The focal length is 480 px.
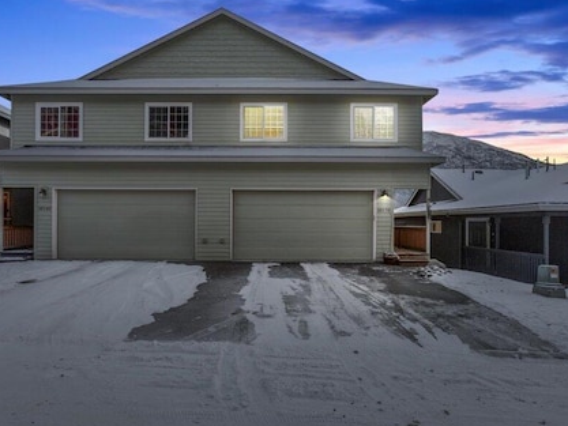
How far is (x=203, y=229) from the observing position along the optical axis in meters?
14.4

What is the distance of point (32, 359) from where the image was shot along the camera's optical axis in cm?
541

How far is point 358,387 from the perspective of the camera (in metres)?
4.91

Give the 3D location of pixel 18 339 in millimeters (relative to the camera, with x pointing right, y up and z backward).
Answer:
(-3529, -1681, -6150)

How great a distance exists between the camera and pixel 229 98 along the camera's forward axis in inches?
601

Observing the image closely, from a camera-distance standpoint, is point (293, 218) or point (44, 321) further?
point (293, 218)

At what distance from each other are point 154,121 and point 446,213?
11493 millimetres

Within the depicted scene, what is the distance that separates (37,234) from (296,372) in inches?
462

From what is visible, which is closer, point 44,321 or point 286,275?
point 44,321

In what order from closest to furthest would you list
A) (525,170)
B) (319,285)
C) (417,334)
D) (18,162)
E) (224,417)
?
(224,417)
(417,334)
(319,285)
(18,162)
(525,170)

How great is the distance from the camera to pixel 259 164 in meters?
14.3

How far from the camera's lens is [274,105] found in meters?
15.5

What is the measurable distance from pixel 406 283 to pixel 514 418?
6852 mm

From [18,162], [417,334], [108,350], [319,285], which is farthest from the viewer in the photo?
[18,162]

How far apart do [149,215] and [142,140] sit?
8.39ft

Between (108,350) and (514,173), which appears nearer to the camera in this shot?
(108,350)

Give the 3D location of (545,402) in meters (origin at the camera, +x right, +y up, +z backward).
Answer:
(2.49, -1.81, -4.69)

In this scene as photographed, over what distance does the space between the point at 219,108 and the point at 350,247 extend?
19.7 ft

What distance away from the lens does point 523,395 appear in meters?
4.84

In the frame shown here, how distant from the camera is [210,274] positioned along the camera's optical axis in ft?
38.5

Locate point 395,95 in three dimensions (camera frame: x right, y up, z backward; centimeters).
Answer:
(349, 368, -1539)

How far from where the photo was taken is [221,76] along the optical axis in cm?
1655

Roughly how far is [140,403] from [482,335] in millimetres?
4932
